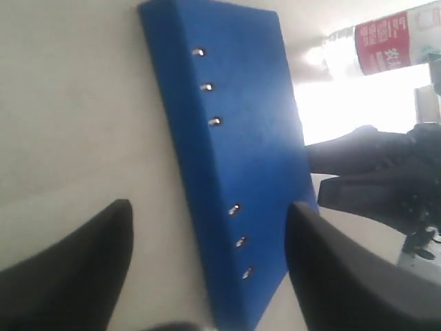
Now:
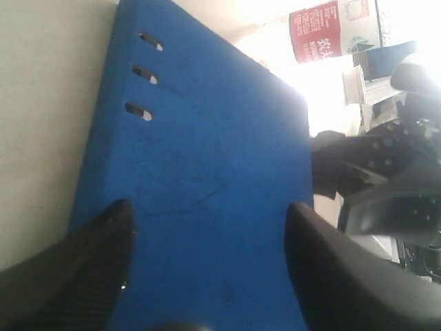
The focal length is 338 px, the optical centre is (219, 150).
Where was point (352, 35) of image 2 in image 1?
[422, 45]
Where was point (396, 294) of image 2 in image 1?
on the gripper
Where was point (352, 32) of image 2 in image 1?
[422, 41]
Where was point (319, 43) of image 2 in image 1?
[386, 53]
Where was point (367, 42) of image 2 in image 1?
[439, 52]
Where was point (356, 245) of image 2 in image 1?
on the gripper
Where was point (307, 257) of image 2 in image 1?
on the gripper
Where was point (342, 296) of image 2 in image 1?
on the gripper
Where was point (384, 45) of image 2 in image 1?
out of view
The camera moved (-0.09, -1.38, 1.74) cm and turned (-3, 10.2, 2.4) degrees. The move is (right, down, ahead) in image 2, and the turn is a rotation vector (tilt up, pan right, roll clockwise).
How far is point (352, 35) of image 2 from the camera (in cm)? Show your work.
Match in image 1: (422, 45)
Lens distortion: small
With the camera's turn undone = (422, 45) rotated by (3, -10.2, -2.4) degrees = (346, 28)
Disparity in y = 28 - 35 = -7 px, too small to triangulate
Depth ≈ 36.8 cm
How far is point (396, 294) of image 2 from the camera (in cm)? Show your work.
Match in image 1: it moves with the camera, so can't triangulate
Depth ≈ 6.5 cm
